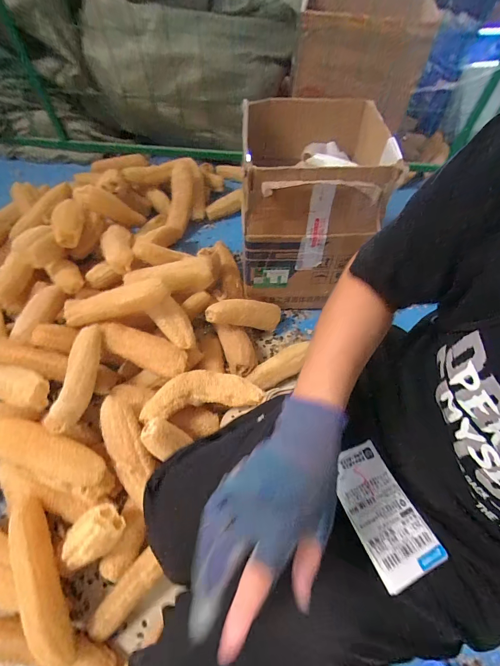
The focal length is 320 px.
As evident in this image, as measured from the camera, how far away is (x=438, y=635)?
318 mm

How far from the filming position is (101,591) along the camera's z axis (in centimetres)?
61.9

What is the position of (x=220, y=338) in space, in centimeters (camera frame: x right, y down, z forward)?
(-7.7, 1.4, 83.4)

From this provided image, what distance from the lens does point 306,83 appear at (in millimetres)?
1104

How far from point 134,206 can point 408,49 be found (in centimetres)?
93.8

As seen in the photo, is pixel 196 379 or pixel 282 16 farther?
pixel 282 16

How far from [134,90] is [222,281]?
855mm

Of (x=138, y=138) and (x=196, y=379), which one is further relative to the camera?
(x=138, y=138)

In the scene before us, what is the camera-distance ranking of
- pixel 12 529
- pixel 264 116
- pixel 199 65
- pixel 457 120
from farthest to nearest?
1. pixel 457 120
2. pixel 199 65
3. pixel 264 116
4. pixel 12 529

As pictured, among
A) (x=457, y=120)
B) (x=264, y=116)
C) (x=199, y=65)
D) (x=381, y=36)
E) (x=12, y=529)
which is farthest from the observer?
(x=457, y=120)

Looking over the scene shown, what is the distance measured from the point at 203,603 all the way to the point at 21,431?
1.644 feet

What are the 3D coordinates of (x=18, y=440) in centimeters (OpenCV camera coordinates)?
(-39.9, 18.6, 55.7)

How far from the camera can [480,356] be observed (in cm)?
24.1

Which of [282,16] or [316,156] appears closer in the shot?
[316,156]

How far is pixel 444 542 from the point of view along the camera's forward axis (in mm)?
342

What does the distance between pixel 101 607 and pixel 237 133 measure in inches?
59.72

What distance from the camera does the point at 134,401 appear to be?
2.294ft

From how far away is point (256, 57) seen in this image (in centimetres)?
112.4

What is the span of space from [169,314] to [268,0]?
1171 millimetres

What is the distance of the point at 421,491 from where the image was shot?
368 millimetres

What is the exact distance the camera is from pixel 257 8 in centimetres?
108.9

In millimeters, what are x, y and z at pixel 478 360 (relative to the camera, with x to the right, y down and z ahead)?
(171, 21, 242)

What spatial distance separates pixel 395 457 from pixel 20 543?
639 mm
